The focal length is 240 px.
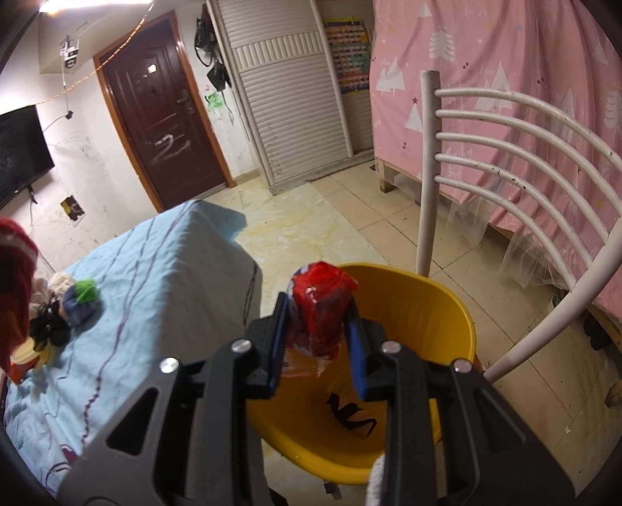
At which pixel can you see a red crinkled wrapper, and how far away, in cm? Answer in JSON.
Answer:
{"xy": [320, 307], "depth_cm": 9.7}

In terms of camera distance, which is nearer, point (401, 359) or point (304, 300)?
point (401, 359)

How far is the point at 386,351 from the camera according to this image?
75mm

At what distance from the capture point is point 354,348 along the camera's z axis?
82mm

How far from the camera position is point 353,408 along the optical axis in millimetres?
318

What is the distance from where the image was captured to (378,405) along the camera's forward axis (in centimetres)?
32.4

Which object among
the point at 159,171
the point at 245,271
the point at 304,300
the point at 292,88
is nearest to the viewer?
the point at 304,300

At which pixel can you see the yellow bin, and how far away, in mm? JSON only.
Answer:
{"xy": [420, 315], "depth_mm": 275}

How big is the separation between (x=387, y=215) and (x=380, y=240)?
23.2cm

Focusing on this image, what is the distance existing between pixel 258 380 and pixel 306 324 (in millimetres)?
39

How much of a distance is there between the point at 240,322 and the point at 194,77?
2329 mm

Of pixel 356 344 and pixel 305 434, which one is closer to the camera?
pixel 356 344

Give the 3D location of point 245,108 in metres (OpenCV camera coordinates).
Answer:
(-0.490, -0.969, 1.454)

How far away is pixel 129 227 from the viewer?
6.221 ft

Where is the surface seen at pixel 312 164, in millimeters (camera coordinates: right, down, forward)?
(-17, -666, 1911)

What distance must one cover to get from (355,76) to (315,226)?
133.2 cm

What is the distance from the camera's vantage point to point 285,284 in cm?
118.1

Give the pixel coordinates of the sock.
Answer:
(14,288)

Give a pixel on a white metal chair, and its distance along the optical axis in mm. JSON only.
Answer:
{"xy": [427, 194], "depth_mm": 374}

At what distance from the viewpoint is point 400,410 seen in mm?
50

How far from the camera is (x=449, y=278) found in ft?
3.14
